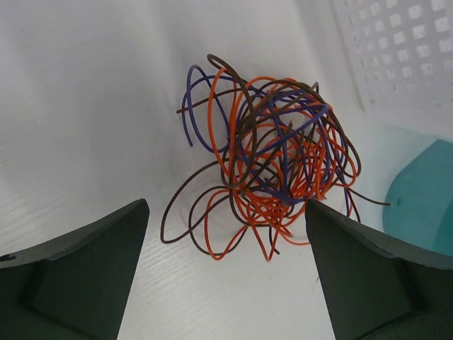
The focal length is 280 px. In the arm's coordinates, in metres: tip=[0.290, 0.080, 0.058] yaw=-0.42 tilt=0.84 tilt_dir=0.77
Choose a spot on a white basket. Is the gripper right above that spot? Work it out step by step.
White basket: at (398, 40)
Where the gripper would land: (191, 194)
Error right in the image ≈ 0.103 m
Error up in the image ≈ 0.093 m
Image right, in the arm's axes = (cos(yaw), sin(yaw)) = (cos(-0.42), sin(-0.42)) = (0.913, -0.408)
Image up, in the arm's axes = (-sin(yaw), cos(yaw)) = (0.408, 0.913)
Move = error right · image right + error up · image up = 0.103 · (0.913, -0.408) + 0.093 · (0.408, 0.913) = (0.132, 0.043) m
New position = tip + move = (0.290, 0.080) + (0.132, 0.043) = (0.422, 0.123) m
Distance to move = √(0.132² + 0.043²) = 0.139 m
Lined up (within 0.02 m)? 0.139 ≥ 0.02, so no
